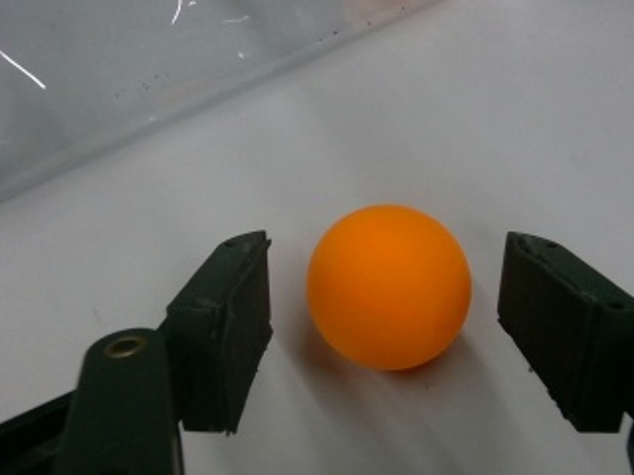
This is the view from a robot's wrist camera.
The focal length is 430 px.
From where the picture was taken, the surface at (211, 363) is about 0.065 m away.
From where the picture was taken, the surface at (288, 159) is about 0.144 m away.
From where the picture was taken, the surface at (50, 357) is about 0.117 m away.
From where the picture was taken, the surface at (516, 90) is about 0.157 m away.
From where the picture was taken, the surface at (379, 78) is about 0.160 m away.
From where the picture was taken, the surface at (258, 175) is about 0.142 m away.
